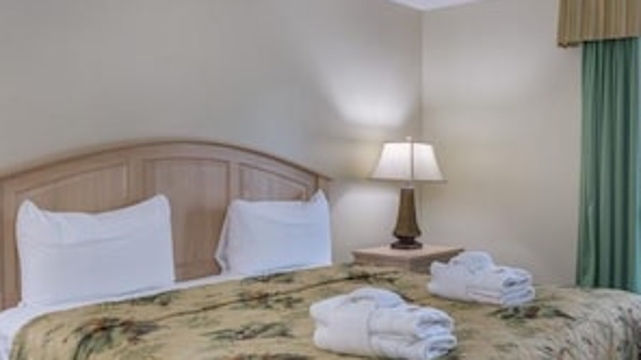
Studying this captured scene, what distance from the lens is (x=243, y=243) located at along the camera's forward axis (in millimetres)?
3541

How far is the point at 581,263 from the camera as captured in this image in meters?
4.19

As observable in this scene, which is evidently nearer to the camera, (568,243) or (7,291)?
(7,291)

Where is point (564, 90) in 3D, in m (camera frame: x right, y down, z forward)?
(1.63, -0.60, 4.38)

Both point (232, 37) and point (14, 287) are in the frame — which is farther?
point (232, 37)

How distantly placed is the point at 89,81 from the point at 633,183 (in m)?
3.15

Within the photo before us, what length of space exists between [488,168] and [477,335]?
2.73m

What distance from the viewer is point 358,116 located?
465 centimetres

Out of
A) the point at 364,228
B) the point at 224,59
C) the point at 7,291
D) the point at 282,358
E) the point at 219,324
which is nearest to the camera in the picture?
the point at 282,358

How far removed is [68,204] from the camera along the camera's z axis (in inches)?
122

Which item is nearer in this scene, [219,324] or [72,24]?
[219,324]

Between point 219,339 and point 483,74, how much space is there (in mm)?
3299

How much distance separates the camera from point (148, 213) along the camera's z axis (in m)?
3.15

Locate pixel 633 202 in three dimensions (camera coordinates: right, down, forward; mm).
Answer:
(1912, 139, 3978)

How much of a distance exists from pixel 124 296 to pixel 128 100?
3.40 ft

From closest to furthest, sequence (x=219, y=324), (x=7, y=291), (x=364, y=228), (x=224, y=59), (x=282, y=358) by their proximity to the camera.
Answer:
(x=282, y=358)
(x=219, y=324)
(x=7, y=291)
(x=224, y=59)
(x=364, y=228)

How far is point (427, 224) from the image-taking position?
518 centimetres

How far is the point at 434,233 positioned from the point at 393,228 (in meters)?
0.38

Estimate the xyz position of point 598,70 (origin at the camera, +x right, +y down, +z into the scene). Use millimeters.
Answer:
(1768, -692, 4144)

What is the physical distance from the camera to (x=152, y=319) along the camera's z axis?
2.44 m

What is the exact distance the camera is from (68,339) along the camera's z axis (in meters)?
2.31

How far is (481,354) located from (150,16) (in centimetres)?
244

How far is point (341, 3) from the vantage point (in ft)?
14.7
